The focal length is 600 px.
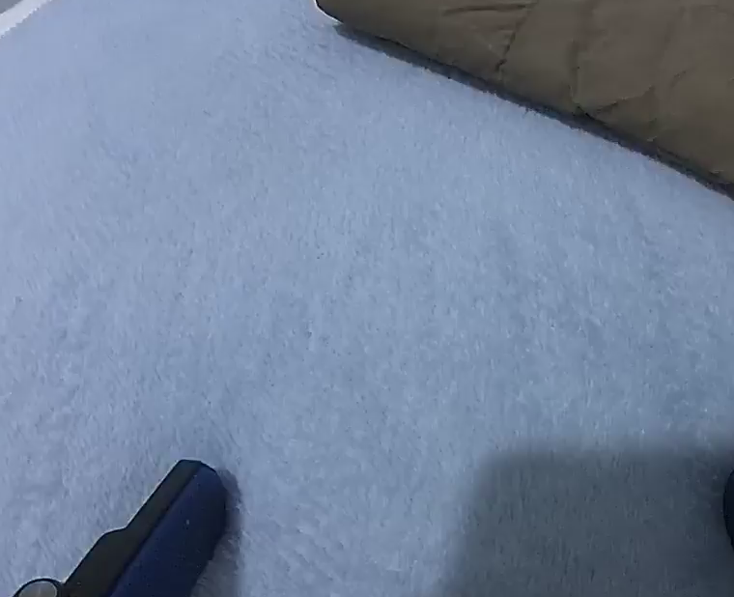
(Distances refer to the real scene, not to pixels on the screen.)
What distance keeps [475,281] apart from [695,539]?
57mm

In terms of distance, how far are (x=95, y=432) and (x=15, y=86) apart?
0.175m

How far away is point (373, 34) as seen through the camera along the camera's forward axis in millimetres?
160

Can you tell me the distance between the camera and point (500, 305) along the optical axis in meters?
0.099

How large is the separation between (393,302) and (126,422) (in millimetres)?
53

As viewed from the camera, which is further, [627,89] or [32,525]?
[627,89]

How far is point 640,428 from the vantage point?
0.266ft

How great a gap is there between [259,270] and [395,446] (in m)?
0.046

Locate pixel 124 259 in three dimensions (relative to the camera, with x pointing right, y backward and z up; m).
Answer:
(-0.054, -0.124, 0.008)

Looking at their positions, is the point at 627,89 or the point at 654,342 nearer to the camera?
the point at 654,342

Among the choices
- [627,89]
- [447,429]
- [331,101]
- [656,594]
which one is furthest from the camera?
[331,101]

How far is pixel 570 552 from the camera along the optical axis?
0.073 metres

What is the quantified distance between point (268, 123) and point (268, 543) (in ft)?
0.335

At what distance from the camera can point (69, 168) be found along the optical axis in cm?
15.1

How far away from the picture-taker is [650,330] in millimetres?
91

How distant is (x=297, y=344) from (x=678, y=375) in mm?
64

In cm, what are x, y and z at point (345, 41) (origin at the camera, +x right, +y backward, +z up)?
(-0.9, -16.5, 7.6)

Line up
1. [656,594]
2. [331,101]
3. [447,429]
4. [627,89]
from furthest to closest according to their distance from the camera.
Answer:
[331,101], [627,89], [447,429], [656,594]

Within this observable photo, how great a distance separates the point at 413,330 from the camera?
10.0cm

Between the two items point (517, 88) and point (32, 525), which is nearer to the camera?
point (32, 525)

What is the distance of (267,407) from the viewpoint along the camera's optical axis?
0.096m

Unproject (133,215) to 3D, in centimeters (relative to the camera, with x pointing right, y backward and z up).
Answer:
(-5.6, -13.2, 1.9)

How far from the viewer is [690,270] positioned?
0.317ft
